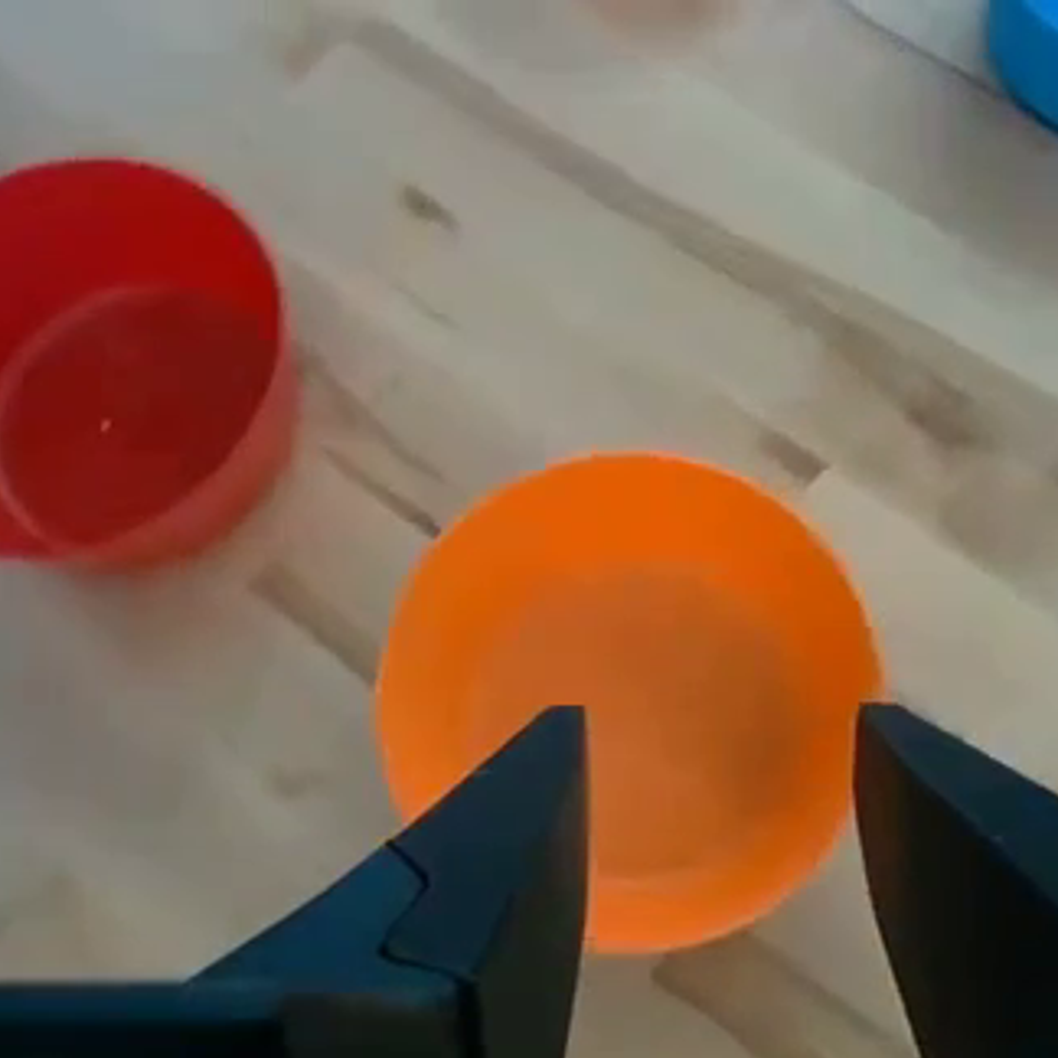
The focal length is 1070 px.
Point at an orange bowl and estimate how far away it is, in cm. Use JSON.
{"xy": [631, 592], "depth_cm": 30.1}
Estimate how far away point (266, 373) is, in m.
0.32
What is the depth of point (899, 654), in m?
0.30
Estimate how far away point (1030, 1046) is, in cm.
7.3
